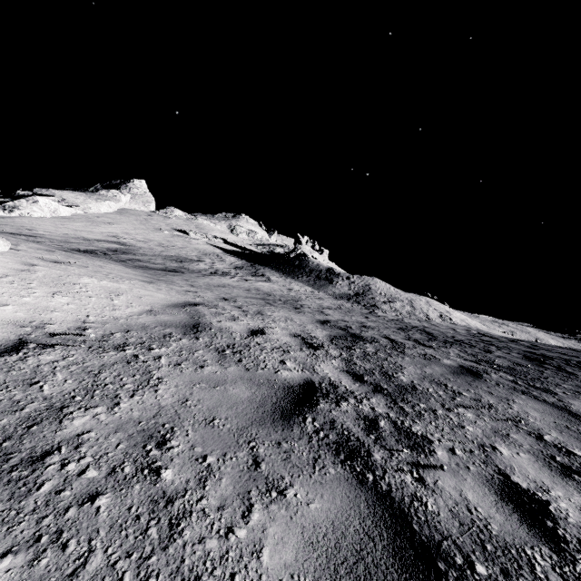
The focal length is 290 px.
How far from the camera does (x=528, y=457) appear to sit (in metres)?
2.76

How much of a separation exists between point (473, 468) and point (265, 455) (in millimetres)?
1761

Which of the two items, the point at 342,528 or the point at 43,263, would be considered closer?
the point at 342,528

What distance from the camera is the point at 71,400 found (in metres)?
2.35

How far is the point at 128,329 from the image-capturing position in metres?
4.20

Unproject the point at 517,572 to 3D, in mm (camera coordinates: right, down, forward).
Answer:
(1235, 1531, 1578)

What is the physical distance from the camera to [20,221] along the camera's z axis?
20.9 m

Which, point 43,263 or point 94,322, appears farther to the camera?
point 43,263

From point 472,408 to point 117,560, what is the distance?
3.99 meters

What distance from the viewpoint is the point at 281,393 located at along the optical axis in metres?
3.12

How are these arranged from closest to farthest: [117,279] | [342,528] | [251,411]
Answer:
[342,528], [251,411], [117,279]

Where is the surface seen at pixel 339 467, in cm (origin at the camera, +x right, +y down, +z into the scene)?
(36, 131, 215)

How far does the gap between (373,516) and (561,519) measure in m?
1.42

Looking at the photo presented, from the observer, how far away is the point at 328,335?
6898 mm

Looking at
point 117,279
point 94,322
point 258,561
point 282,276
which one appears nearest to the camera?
point 258,561

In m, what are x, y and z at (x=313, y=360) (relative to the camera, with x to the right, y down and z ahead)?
(0.36, 1.10, 4.53)

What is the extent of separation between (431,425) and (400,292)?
27347 mm

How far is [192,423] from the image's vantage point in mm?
2346

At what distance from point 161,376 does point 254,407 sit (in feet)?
3.47

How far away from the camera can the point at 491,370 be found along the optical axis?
19.9ft

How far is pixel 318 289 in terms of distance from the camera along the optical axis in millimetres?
24500

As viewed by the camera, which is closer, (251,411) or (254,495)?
(254,495)

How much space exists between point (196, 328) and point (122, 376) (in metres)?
1.96
